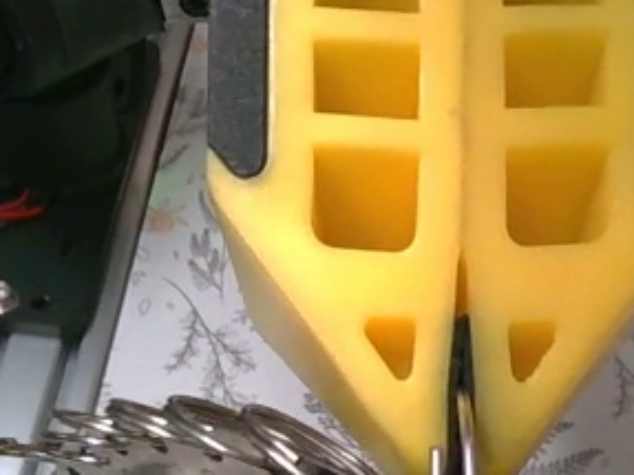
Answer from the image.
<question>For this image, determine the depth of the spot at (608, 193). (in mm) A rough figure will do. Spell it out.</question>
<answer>eighty-four millimetres</answer>
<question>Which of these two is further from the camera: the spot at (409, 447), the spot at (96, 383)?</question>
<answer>the spot at (96, 383)</answer>
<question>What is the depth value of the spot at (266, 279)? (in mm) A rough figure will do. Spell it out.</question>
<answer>eighty-eight millimetres</answer>
